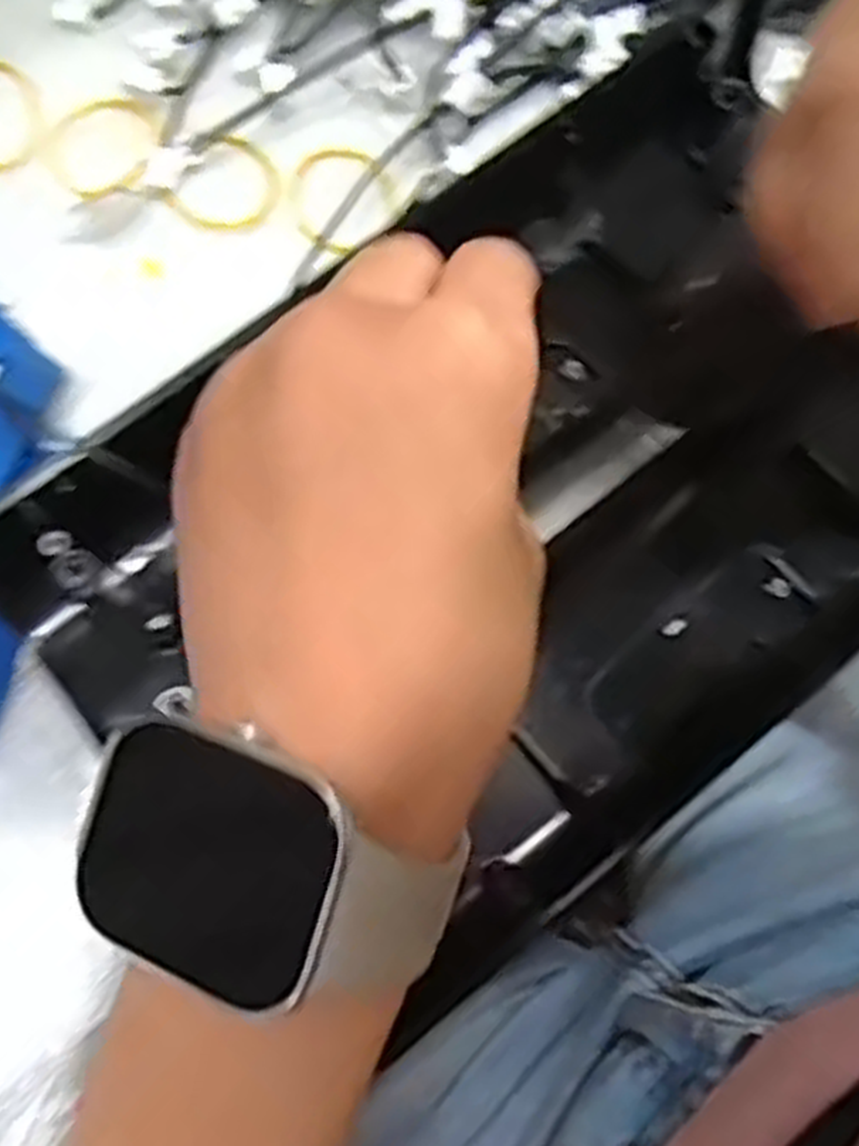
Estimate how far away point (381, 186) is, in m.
0.287
